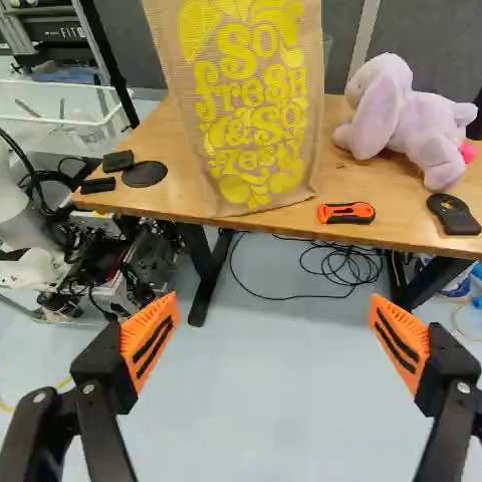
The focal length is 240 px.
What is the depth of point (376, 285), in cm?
114.2
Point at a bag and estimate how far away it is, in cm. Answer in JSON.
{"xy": [240, 59], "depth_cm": 29.0}
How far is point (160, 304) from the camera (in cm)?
15.9
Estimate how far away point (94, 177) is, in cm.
50.7
